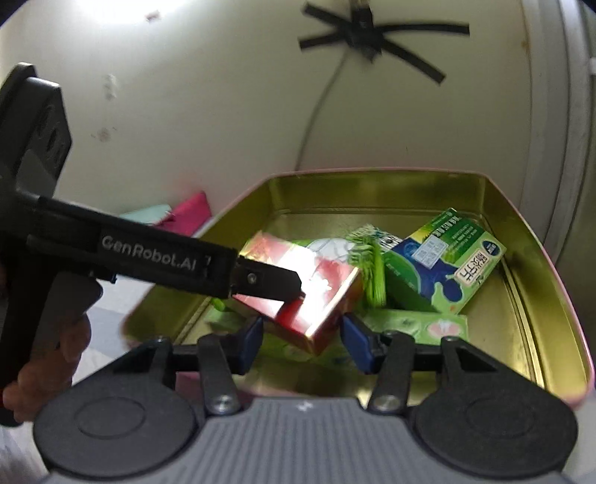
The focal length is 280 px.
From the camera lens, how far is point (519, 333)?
0.17m

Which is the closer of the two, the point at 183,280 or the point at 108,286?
the point at 183,280

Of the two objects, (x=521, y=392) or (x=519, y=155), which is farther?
(x=519, y=155)

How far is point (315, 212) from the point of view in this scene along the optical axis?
15.21 inches

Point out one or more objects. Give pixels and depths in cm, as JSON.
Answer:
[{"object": "open pink tin", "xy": [372, 172], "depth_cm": 33.1}, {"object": "magenta pouch", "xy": [190, 212], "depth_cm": 41.4}, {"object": "mint pouch", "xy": [148, 214], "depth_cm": 45.9}, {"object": "green cartons", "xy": [443, 260], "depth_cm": 21.2}]

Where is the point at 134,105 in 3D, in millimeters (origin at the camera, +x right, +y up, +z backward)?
(-294, 263, -360)

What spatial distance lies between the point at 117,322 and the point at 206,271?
26.2 centimetres

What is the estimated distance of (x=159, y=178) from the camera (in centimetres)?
44.6

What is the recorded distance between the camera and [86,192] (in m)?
0.50

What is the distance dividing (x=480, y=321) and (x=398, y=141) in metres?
0.26

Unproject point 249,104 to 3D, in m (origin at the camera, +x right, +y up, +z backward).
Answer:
(-0.077, 0.217, -0.345)

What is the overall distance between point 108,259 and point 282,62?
0.35 meters

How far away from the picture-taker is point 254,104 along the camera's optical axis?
0.34 m

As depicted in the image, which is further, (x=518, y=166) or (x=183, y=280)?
(x=518, y=166)

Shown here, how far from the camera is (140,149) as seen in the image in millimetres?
413

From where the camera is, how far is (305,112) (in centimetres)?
34.1

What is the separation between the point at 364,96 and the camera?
0.31 metres

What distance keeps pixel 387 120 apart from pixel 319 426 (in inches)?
14.50
